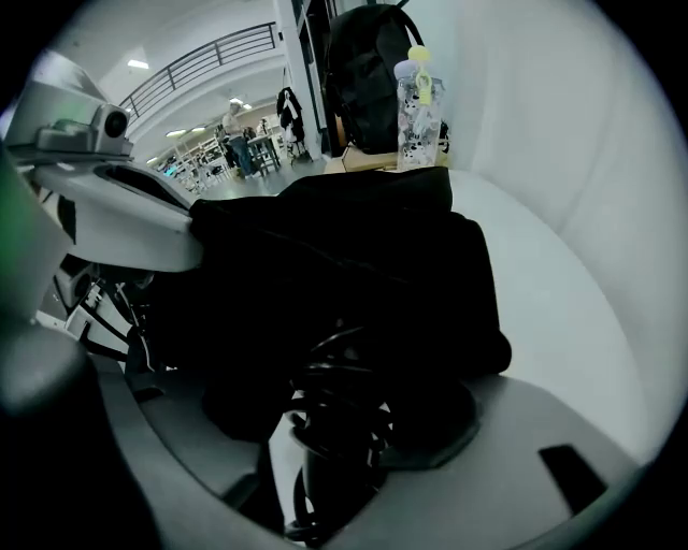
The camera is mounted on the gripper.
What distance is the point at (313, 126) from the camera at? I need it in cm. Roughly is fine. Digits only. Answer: 240
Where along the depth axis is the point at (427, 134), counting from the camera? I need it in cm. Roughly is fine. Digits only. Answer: 20
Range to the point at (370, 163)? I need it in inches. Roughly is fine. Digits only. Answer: 15
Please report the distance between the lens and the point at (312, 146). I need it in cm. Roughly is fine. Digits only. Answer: 270
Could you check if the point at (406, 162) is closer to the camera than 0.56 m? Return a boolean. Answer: True
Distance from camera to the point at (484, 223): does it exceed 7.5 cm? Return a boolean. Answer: True
